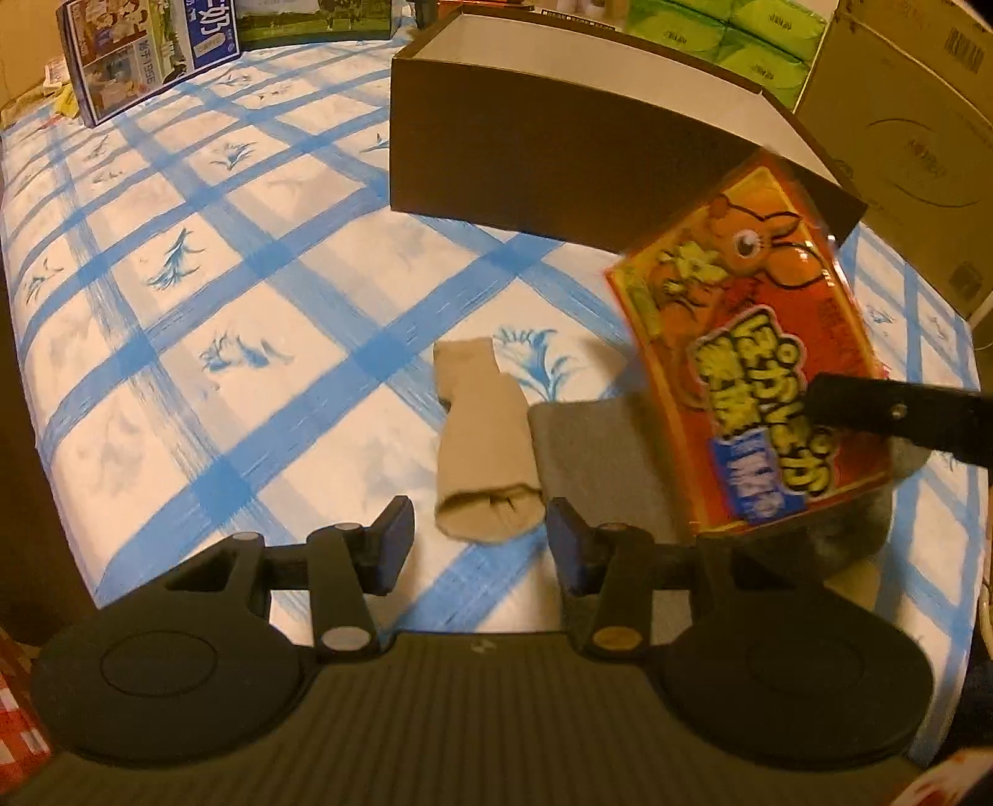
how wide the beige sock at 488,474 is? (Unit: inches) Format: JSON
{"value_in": 1.6}
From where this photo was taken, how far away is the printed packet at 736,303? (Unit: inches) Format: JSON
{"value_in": 6.4}
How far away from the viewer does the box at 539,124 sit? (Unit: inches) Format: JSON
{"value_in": 9.5}
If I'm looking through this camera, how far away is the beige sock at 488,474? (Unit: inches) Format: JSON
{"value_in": 7.7}
